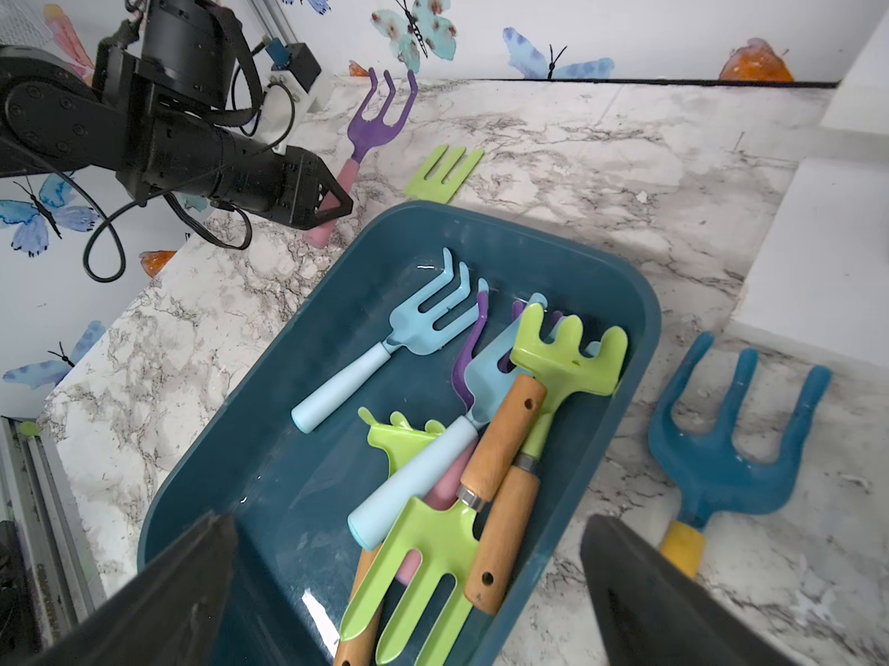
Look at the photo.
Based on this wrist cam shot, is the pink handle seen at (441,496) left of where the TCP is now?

no

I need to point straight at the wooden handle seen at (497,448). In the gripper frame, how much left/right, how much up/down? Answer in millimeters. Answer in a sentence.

The gripper should go 62 millimeters right and 83 millimeters down.

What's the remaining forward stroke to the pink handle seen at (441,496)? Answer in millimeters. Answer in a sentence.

I'd say 111 millimeters.

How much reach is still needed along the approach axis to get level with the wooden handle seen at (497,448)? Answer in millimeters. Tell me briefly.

Approximately 120 millimeters.

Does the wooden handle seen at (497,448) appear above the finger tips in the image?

Yes.

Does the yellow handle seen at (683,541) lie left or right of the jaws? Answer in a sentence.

Pretty sure it's right.

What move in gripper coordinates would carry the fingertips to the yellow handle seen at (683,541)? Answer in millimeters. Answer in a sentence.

The TCP reaches the yellow handle seen at (683,541) after a tool-frame translation of 156 millimeters right, 102 millimeters down and 74 millimeters forward.

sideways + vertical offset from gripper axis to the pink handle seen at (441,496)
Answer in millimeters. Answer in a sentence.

To center the pink handle seen at (441,496) on the tool axis, the gripper moves 27 millimeters right and 113 millimeters down.

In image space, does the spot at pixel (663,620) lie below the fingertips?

Yes.

